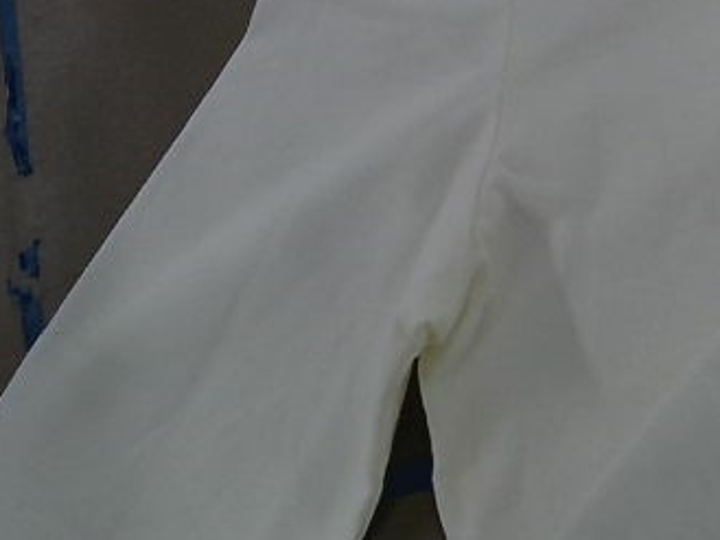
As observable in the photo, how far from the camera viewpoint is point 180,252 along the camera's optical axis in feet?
1.174

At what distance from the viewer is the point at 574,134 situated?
0.312 metres

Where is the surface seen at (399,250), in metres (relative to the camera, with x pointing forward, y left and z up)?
(0.326, -0.013, 0.006)

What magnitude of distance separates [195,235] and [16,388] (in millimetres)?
91

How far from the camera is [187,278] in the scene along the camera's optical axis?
0.355 m

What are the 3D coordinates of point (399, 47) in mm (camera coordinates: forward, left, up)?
(342, -13, 75)

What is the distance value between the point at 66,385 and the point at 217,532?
8.2 centimetres

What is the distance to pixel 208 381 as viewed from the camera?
1.125 feet

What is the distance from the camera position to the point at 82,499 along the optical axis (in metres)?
0.353

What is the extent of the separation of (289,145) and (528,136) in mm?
84

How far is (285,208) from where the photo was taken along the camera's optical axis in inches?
13.60

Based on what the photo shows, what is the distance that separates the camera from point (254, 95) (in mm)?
360

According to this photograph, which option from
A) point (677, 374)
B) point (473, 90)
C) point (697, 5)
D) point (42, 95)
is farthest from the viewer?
point (42, 95)

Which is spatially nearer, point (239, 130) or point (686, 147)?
point (686, 147)

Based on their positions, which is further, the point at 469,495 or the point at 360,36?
the point at 360,36

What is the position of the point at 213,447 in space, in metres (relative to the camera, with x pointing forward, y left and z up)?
(0.337, 0.049, -0.059)

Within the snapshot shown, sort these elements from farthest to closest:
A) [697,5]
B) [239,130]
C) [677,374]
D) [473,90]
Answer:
[239,130] → [473,90] → [697,5] → [677,374]

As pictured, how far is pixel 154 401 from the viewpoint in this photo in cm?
35.0

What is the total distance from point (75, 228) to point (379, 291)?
127 millimetres

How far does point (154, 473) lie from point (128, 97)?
5.57 inches

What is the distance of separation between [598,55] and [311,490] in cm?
16.3

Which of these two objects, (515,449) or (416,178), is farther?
(416,178)

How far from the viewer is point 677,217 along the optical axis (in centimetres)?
29.5
